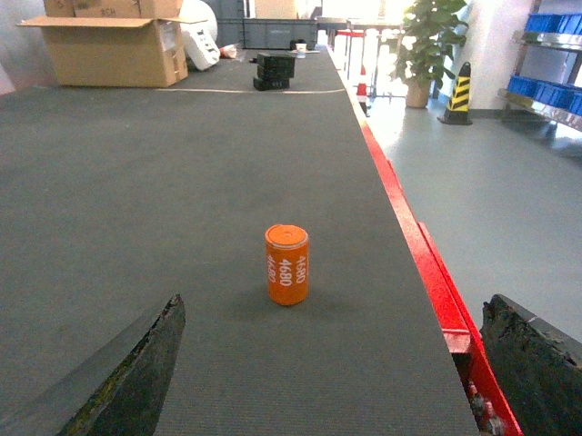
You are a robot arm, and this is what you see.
**Question:** How big is the sideways gap from the hand to the orange battery at (286, 265), and which way in meters? Format: JSON Count left as positive.
**Answer:** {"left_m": 0.023}

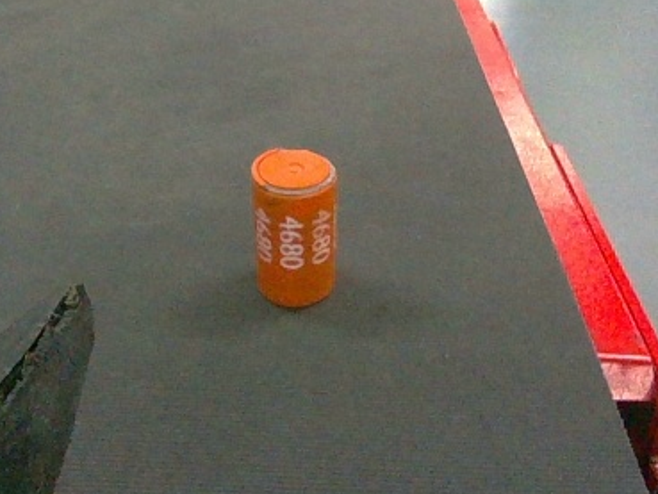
**Question:** How big is the sideways gap from the hand to the red rail at (571, 225), and which way in meters? Format: JSON Use signs: + is left.
**Answer:** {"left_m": -0.158}

